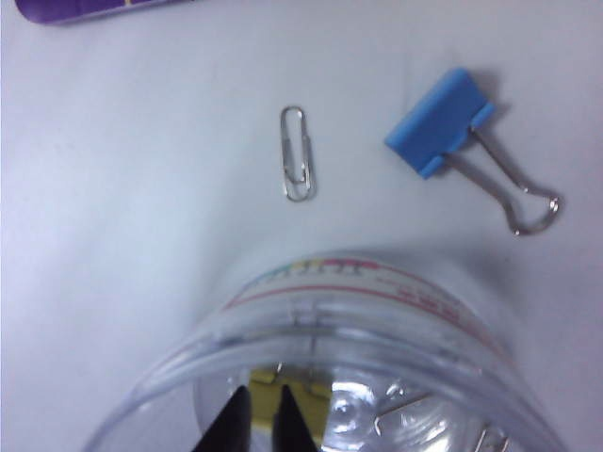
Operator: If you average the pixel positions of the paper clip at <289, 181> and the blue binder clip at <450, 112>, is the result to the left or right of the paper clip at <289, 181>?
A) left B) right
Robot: B
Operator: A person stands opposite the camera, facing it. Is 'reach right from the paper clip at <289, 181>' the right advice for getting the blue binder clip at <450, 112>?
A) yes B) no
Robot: B
